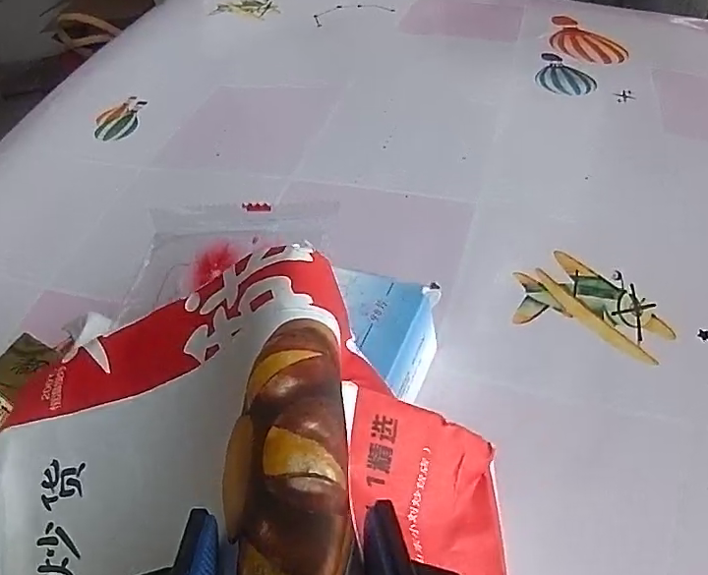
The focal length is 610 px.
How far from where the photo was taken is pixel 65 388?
0.178 m

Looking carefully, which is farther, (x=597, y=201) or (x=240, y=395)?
(x=597, y=201)

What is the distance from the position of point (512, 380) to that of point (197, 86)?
0.309 meters

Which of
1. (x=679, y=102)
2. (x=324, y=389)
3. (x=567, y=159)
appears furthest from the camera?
(x=679, y=102)

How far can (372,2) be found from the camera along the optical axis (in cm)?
49.9

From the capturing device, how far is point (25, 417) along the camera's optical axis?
0.178m

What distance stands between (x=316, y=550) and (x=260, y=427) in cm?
2.8

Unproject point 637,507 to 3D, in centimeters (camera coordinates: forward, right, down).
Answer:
(17.8, 9.7, 6.9)

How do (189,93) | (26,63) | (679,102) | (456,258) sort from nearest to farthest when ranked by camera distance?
(456,258)
(679,102)
(189,93)
(26,63)

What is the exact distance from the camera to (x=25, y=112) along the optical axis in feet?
5.198

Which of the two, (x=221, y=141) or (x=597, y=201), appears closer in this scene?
(x=597, y=201)

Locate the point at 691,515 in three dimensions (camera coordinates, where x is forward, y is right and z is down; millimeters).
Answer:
(173, 117, 71)

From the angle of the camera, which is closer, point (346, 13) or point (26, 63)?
point (346, 13)

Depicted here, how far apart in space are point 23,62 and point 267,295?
2198mm

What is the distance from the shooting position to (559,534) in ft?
0.577

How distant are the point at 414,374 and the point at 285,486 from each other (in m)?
0.109

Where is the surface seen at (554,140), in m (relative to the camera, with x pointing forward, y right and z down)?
(0.323, 0.112, -0.085)

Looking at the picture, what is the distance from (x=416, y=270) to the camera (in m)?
0.261

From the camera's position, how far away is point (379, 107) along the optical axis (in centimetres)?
36.1

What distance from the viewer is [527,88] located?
0.367 metres

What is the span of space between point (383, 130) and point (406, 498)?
0.829 feet

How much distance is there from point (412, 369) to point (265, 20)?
392 millimetres

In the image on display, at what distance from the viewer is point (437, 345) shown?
232mm
